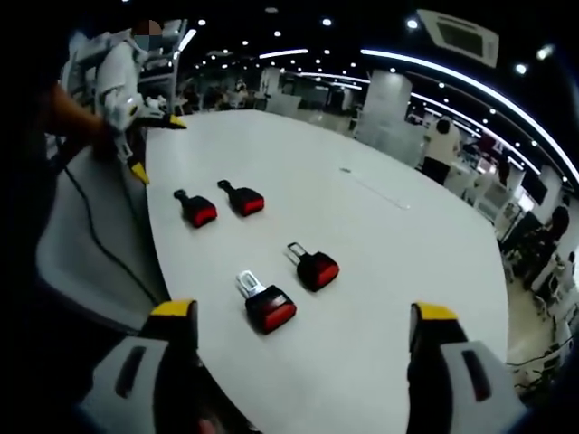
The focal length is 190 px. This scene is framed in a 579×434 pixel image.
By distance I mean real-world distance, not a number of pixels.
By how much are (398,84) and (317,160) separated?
548.8 centimetres

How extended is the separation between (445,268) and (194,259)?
0.50 m

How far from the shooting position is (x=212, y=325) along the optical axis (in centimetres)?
19.0

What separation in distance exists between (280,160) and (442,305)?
60.7cm

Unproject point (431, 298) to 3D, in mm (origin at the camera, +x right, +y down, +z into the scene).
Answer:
(242, 138, 262)

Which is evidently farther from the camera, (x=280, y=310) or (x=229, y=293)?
(x=229, y=293)

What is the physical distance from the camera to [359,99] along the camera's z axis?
14.997 feet

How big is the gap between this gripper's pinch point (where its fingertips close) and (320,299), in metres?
0.13

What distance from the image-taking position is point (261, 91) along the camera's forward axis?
15.985 ft

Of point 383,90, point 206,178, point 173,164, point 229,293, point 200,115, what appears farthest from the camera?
point 383,90

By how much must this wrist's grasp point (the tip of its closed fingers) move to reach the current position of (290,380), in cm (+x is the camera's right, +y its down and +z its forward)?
(-1.0, 10.9, 2.9)

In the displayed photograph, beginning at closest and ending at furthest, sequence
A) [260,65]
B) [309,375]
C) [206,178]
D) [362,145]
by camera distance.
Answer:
[309,375] < [206,178] < [362,145] < [260,65]

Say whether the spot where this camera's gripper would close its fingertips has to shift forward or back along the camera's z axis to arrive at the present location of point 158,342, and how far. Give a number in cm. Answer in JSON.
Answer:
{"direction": "back", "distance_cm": 8.1}

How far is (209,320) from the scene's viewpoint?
193 millimetres

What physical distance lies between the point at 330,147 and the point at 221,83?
5.41 meters

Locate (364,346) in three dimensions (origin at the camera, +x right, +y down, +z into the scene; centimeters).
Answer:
(8.6, 15.8, 19.5)

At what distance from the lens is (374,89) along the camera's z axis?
421.3cm

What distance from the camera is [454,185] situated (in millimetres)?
2189

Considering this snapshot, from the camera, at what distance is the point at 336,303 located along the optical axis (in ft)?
0.80

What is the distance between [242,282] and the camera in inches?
9.57

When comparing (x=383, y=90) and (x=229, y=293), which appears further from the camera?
(x=383, y=90)

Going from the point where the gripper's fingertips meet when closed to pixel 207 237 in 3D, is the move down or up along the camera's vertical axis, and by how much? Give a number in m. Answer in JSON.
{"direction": "up", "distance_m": 0.036}

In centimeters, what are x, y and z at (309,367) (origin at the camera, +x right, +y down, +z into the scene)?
(1.5, 16.4, 17.0)

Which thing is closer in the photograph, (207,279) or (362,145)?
(207,279)

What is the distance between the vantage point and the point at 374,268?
0.30 meters

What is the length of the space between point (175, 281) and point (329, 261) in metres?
0.22

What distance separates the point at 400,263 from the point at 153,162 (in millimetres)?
770
